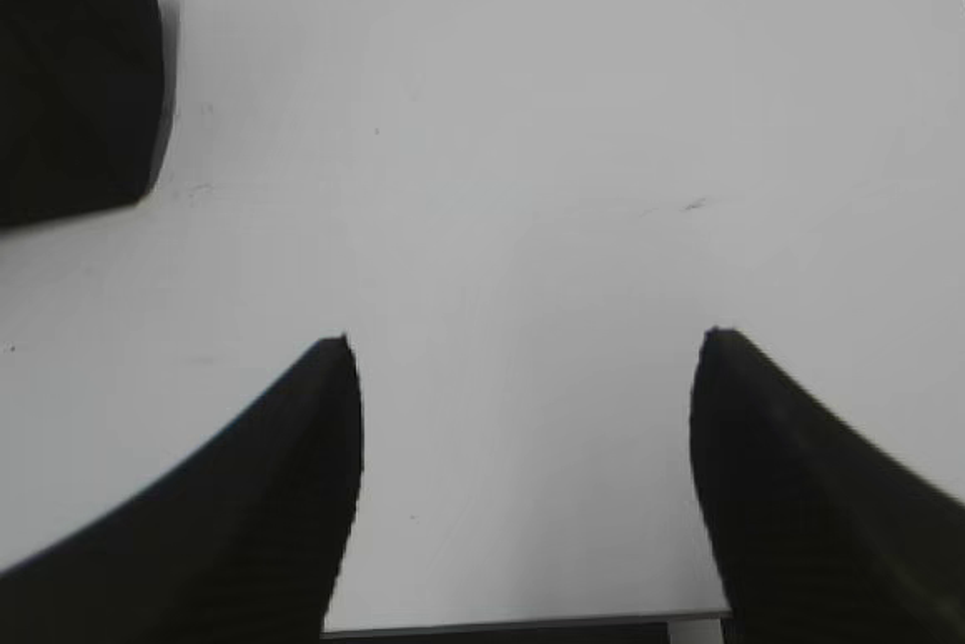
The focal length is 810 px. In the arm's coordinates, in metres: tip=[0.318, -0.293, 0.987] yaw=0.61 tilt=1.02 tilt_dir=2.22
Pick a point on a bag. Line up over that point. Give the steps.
Bag: pixel (67, 62)
Going straight down, the gripper lands at: (557, 627)
Error right in the picture: about -0.207 m
Error up in the picture: about 0.220 m
Picture right, in the arm's axes = (cos(yaw), sin(yaw)) = (cos(0.61), sin(0.61)) = (0.820, 0.573)
Picture up, in the arm's axes = (-sin(yaw), cos(yaw)) = (-0.573, 0.820)
Move = error right * picture right + error up * picture up = -0.207 * (0.820, 0.573) + 0.220 * (-0.573, 0.820) = (-0.296, 0.062) m
Goal = tip + move = (0.318, -0.293) + (-0.296, 0.062) = (0.022, -0.231) m
Distance to move = sqrt((-0.296)^2 + 0.062^2) = 0.302 m
Lined up to begin with (within 0.02 m)? 0.302 >= 0.02, so no
